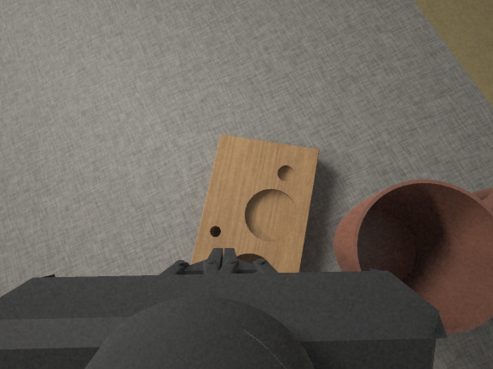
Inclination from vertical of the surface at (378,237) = 90°
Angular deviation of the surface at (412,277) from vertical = 13°
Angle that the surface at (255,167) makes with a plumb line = 90°
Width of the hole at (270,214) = 0.04 meters
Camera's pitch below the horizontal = 77°
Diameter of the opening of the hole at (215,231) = 0.01 meters
